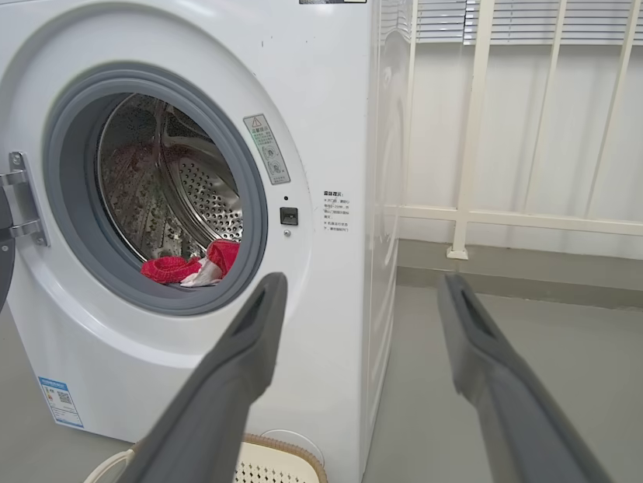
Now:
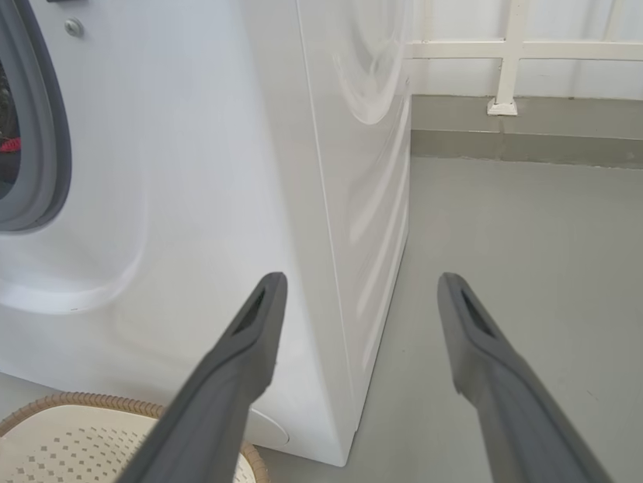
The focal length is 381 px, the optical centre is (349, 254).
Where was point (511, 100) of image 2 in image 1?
[463, 248]
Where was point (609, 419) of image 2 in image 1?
hidden
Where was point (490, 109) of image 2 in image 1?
[448, 254]
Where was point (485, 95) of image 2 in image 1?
[444, 242]
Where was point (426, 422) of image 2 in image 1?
[412, 470]
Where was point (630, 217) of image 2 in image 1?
[551, 336]
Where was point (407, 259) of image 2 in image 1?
[392, 360]
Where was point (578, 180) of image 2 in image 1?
[514, 309]
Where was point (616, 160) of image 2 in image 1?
[541, 295]
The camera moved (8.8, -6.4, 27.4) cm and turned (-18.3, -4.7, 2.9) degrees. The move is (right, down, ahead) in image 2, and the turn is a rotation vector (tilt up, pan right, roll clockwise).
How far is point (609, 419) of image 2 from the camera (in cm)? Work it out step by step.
Same point in image 1: hidden, so can't triangulate
Estimated depth ≈ 46.4 cm
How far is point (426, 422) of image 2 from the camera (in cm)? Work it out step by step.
Same point in image 1: (412, 470)
Lens distortion: small
Corrected for the turn = (412, 470) rotated by (18.3, 4.7, -2.9) degrees = (443, 328)
Parallax in y = 328 − 422 = -94 px
Pixels from centre = 328 − 254 = 74 px
Depth = (focal length × move down − pixels from centre × move ahead) / parallax = (381 × (-6.4) − 74 × 27.4) / (-94) = (-2438.4 − 2027.6) / (-94) = -4466 / (-94) = 47.5 cm
